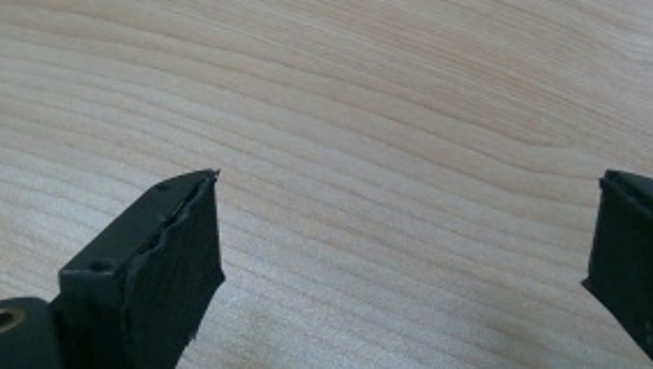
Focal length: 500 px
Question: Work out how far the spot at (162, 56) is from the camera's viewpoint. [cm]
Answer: The camera is 17.0 cm from the spot at (162, 56).

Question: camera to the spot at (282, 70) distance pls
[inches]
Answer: Approximately 6.5 in.

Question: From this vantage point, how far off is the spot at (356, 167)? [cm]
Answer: About 14.6 cm.

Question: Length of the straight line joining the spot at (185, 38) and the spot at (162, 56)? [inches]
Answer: About 0.4 in.

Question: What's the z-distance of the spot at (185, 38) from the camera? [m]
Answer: It's roughly 0.174 m from the lens.

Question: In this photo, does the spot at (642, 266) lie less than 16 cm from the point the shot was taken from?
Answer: yes

